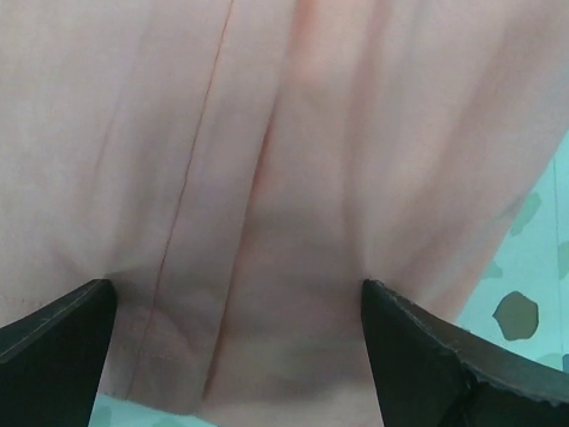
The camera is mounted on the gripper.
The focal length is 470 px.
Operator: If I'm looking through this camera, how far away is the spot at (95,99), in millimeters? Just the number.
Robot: 130
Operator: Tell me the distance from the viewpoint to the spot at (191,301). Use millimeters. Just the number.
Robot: 143
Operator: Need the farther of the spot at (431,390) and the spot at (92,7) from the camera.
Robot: spot at (92,7)
